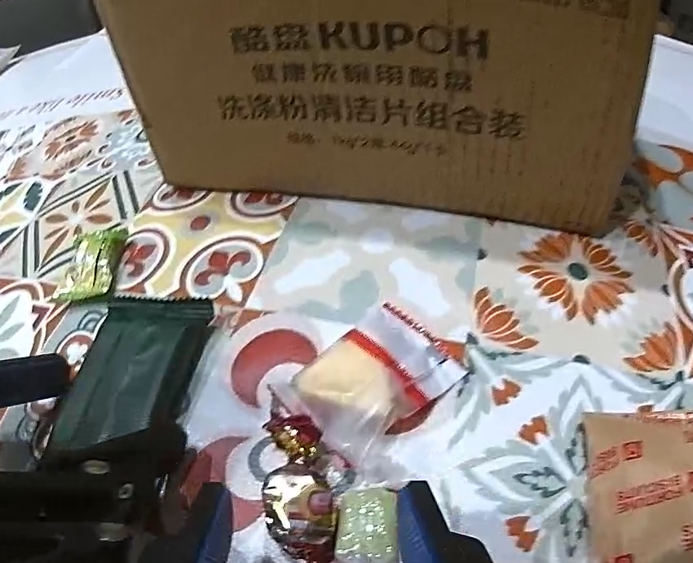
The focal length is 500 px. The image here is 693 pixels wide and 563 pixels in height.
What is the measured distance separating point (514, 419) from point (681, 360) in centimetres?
8.0

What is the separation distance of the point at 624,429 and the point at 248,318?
5.77 inches

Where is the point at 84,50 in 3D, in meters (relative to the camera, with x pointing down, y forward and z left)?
(-0.330, 0.571, 0.346)

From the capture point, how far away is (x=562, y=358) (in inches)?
6.89

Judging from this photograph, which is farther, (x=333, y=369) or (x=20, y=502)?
(x=333, y=369)

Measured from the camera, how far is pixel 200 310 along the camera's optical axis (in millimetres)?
194

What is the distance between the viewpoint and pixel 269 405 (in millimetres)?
173

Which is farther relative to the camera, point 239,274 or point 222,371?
point 239,274

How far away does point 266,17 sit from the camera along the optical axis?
17.9cm

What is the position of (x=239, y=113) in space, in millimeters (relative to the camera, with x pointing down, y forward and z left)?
(-79, 220, 48)

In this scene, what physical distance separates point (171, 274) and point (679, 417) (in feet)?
0.70

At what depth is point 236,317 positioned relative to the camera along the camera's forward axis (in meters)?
0.20

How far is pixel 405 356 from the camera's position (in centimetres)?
17.5

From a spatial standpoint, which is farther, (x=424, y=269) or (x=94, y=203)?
(x=94, y=203)

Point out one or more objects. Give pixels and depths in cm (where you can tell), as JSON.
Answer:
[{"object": "red-and-gold foil candy", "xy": [299, 505], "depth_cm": 13.1}, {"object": "clear red-edged wrapper", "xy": [356, 385]}, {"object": "KUPOH cardboard box", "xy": [379, 66], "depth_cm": 18.5}, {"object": "tan crinkled packet", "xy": [666, 514], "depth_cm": 10.0}, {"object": "pale green sweet", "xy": [368, 523], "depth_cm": 13.0}]

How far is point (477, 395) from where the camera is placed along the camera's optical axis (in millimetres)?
168

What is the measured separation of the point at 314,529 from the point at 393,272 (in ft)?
0.38

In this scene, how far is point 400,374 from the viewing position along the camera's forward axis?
16.6 centimetres
